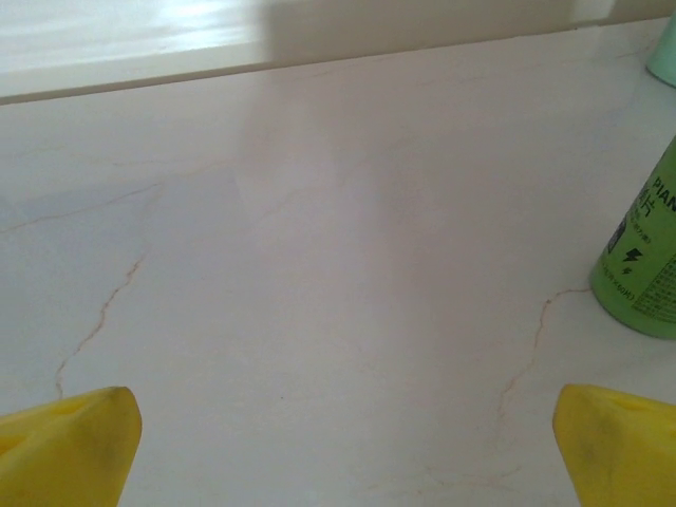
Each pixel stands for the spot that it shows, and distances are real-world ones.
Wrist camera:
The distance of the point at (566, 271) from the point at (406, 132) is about 0.152 m.
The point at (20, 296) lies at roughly 0.219 m from the camera.
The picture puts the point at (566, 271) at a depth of 0.204 m.
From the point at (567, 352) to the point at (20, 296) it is 0.271 m.
